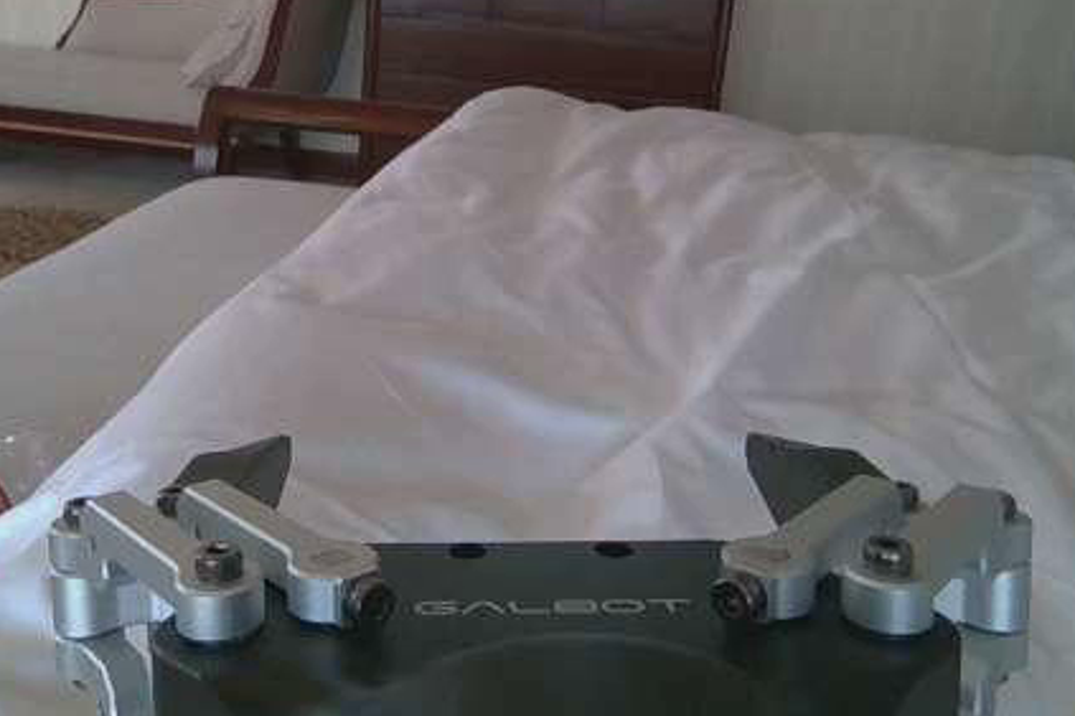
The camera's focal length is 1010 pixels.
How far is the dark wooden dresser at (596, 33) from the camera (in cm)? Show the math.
Actual size ≈ 112.6 cm
Edges: (369, 23), (727, 39)
Apparent size = sqrt((727 - 369)^2 + (39 - 23)^2) = 358 px
Distance = focal length * actual size / apparent size = 1010 * 112.6 / 358 = 317.7 cm
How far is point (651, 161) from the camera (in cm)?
122.1
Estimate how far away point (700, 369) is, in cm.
61.7
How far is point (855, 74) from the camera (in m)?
3.529
